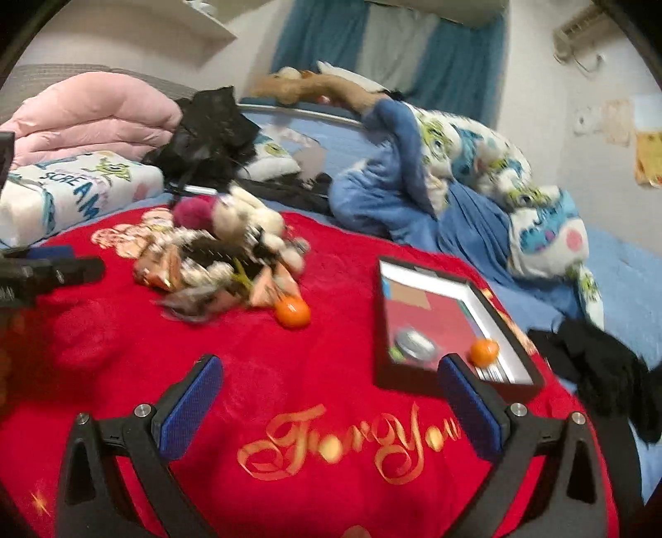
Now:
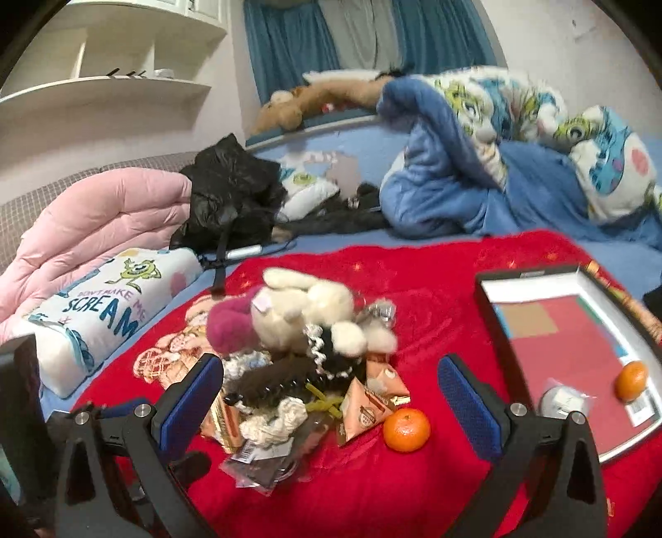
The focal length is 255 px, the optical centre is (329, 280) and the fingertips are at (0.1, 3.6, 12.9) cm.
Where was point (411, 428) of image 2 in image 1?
[297, 306]
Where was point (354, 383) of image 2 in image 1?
[267, 269]
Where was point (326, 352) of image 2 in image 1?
[258, 240]
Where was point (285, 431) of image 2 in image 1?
[214, 277]
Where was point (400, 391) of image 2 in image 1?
[294, 294]
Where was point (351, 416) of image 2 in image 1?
[258, 289]
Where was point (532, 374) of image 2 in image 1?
[395, 319]
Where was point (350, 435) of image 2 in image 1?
[254, 303]
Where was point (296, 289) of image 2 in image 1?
[248, 204]
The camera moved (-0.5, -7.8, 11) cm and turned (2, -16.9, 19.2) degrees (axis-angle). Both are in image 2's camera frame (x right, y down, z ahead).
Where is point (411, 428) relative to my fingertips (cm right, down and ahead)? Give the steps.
Same point in image 1: (297, 306)
Lens distortion: too large to triangulate
Depth by eye ≈ 16.5 cm
Right of the camera ≈ 6.3 cm
Down from the camera ≈ 11.3 cm
Offset = (right, down, depth) - fingertips = (6.3, 11.3, 16.5) - (0.1, 3.6, 12.9) = (6.2, 7.7, 3.6) cm
Between the fingers? no
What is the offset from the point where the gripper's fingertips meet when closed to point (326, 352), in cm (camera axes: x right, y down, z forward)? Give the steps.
Same point in image 1: (258, 240)
Lens distortion: small
Without the rotation = (258, 240) rotated by (-2, 16.9, -19.2) degrees = (327, 263)
Shift in y = 263 - 352 = -89 px
Pixels from centre = 263 - 280 = -17 px
Depth = (focal length · move down - pixels from centre · move ahead) / shift = (255 · (-7.8) - (-17) · 11) / (-89) = (-1989 - (-187)) / (-89) = -1802 / (-89) = 20.2 cm
Right of the camera ≈ -0.2 cm
Down from the camera ≈ 5.9 cm
Offset = (right, down, depth) - fingertips = (-0.2, 5.9, 20.2) - (0.1, 3.6, 12.9) = (-0.3, 2.3, 7.3) cm
Between the fingers? no
